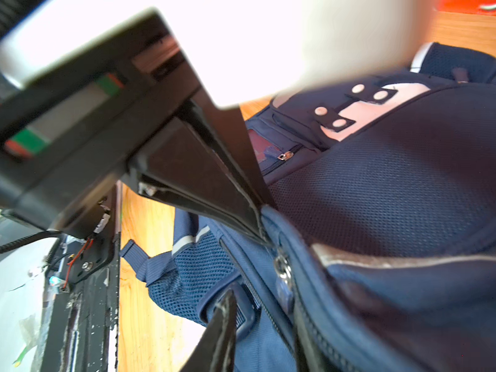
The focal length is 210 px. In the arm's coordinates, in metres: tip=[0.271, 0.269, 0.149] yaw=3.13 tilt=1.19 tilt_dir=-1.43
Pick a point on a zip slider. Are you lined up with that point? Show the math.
Zip slider: at (287, 155)
Going straight down, the gripper lands at: (314, 331)
Error right in the picture ≈ 0.006 m (measured in the arm's xy plane; from this camera angle, the point appears left of the landing spot)
Error up in the picture ≈ 0.135 m
Picture right, in the arm's axes = (cos(yaw), sin(yaw)) = (cos(3.13), sin(3.13)) = (-1.000, 0.012)
Picture up, in the arm's axes = (-sin(yaw), cos(yaw)) = (-0.012, -1.000)
Move = error right · picture right + error up · picture up = 0.006 · (-1.000, 0.012) + 0.135 · (-0.012, -1.000) = (-0.008, -0.135) m
New position = tip + move = (0.271, 0.269) + (-0.008, -0.135) = (0.263, 0.134) m
Distance to move = √((-0.008)² + (-0.135)²) = 0.135 m
Lined up (within 0.02 m)? 0.135 ≥ 0.02, so no
